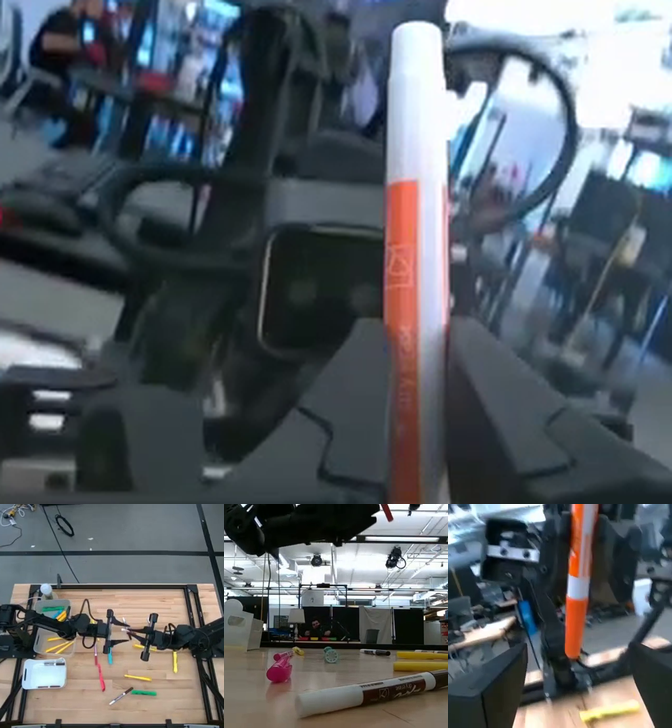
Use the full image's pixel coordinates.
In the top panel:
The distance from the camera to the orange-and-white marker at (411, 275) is 9.8 cm.
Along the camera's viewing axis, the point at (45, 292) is 87.3 cm out.
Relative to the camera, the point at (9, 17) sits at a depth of 485.4 cm.
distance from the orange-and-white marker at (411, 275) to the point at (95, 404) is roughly 10.7 cm
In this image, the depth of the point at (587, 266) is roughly 461.1 cm.
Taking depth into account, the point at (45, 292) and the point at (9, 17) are 477.1 cm apart.
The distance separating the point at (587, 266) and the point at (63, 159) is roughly 406.5 cm.
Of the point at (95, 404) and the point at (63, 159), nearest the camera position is the point at (95, 404).
